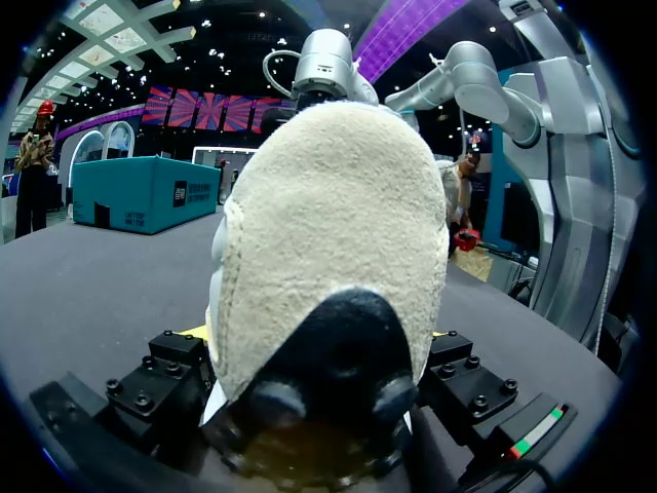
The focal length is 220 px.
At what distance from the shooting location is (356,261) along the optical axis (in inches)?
1.92

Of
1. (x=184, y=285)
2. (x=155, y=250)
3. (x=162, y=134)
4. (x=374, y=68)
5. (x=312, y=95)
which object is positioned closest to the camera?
(x=184, y=285)

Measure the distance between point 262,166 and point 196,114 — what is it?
232.01 inches

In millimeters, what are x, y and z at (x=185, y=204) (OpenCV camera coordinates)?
(-308, -93, 418)

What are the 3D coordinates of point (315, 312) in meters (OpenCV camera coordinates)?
(-0.001, 0.015, 0.046)

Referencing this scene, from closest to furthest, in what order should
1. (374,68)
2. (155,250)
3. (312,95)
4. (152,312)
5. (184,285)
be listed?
1. (152,312)
2. (184,285)
3. (155,250)
4. (312,95)
5. (374,68)

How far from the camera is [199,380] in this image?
60 mm

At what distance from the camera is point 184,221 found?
428 mm

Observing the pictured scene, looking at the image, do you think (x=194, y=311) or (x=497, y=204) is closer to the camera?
(x=194, y=311)

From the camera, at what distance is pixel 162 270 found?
0.192 meters

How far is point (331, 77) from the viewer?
0.834ft

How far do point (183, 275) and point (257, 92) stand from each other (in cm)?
585.0

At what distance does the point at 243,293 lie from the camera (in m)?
0.048

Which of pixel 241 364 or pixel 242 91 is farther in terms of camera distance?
pixel 242 91

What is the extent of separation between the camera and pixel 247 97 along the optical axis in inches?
168.25

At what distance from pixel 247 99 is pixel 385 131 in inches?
231.58

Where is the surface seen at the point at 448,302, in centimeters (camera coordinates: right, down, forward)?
(15.4, 6.9, 22.6)

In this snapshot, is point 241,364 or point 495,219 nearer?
point 241,364

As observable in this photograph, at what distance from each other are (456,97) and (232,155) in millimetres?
5301

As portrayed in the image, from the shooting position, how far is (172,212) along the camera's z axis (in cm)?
36.7

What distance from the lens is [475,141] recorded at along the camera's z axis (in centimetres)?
314.2

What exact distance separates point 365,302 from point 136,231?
43.1 cm

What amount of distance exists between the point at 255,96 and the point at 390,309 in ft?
19.521
